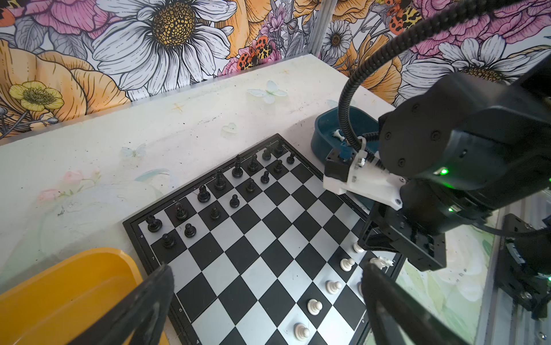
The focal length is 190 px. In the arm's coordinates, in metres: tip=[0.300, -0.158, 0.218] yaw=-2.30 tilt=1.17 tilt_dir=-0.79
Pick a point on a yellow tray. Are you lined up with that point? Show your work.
Yellow tray: pixel (59, 292)
Spot straight below the gripper: (245, 315)
Gap right in the picture ≈ -0.206 m
Gap up in the picture ≈ 0.017 m
Picture right, in the arm's axes = (cos(yaw), sin(yaw)) = (cos(-2.30), sin(-2.30)) = (-0.666, -0.746)
Picture up, in the arm's axes = (-sin(yaw), cos(yaw)) = (0.746, -0.666)
Move = gap right * picture right + gap up * picture up = -0.206 * (-0.666, -0.746) + 0.017 * (0.746, -0.666) = (0.150, 0.142) m
New position = tip + move = (0.300, -0.158) + (0.150, 0.142) = (0.450, -0.016) m
Distance to move = sqrt(0.150^2 + 0.142^2) = 0.207 m
Lined up (within 0.02 m)? 0.207 >= 0.02, so no
